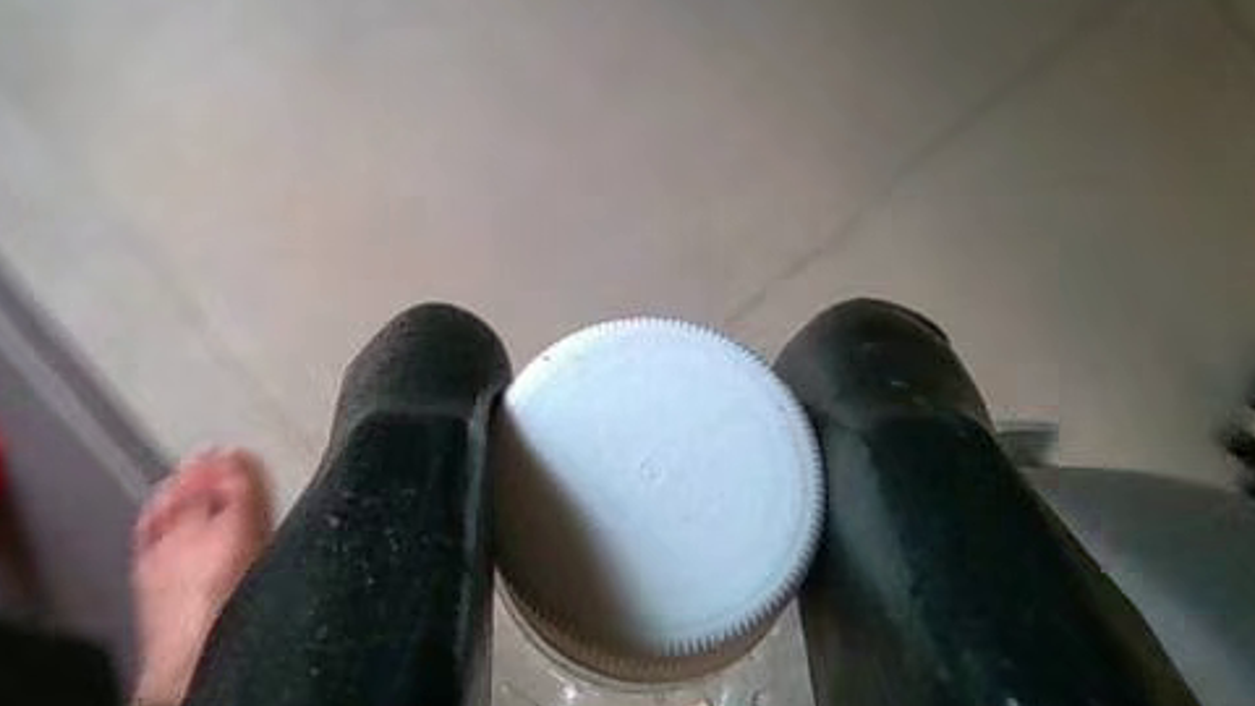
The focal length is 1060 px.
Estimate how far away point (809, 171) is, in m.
0.637
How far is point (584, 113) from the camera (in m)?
0.654
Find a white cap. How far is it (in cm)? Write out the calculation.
Location: (657, 471)
Edge pixels: (658, 320), (658, 678)
Apparent span = 678 − 320 = 358 px
Real span ≈ 2.8 cm
Depth = focal length × real span / apparent span = 1060 × 2.8 / 358 = 8.3 cm
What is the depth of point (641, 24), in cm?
64.5
